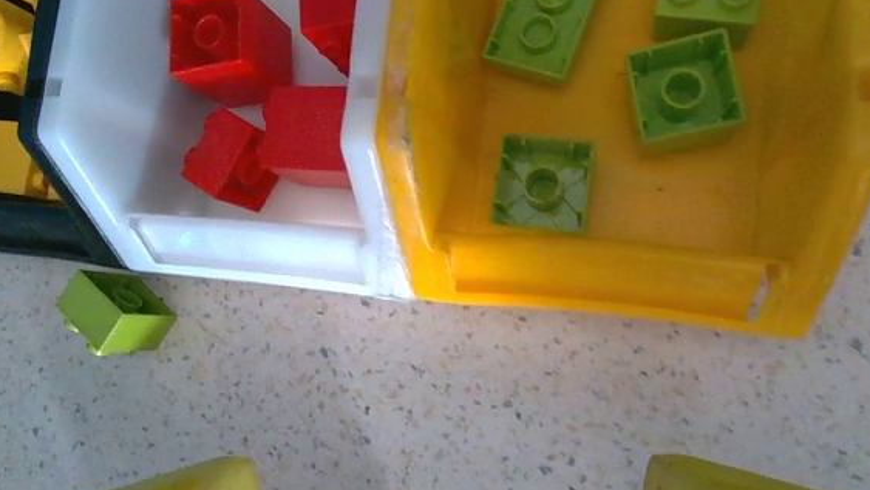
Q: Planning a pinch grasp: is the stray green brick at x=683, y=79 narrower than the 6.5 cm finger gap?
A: Yes.
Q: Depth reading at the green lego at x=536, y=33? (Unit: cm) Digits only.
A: 22.3
